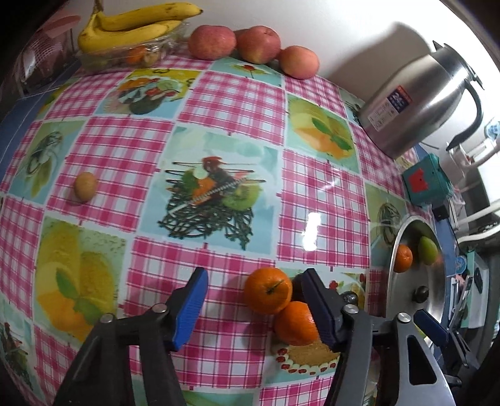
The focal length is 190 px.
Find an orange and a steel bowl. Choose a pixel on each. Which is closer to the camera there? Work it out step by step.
Orange: pixel (268, 286), depth ≈ 12.7 cm
Steel bowl: pixel (407, 292), depth ≈ 20.6 cm
Depths: 12.7 < 20.6
Closer to the camera: orange
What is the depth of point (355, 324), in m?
0.063
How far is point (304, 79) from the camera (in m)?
0.278
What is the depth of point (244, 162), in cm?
18.5
